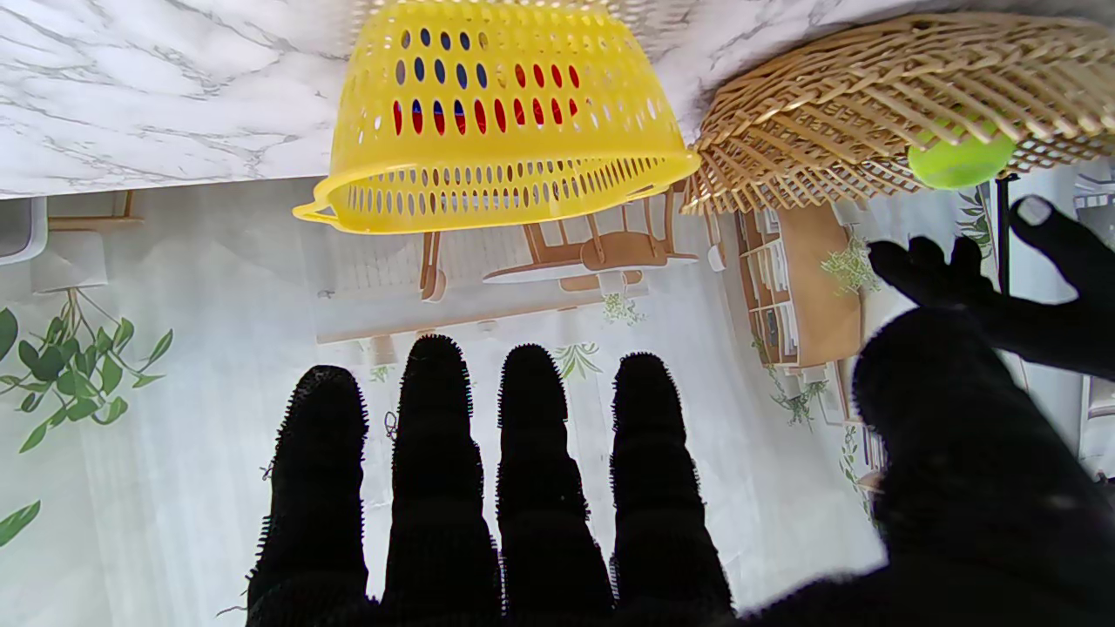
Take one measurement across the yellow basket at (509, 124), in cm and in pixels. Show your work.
True span ≈ 13.0 cm
Opposite edges: (338, 116), (673, 116)
Span in pixels = 673 − 338 = 335 px
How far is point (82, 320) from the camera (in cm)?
53.3
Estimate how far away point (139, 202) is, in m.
0.562
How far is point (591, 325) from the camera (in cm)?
73.2
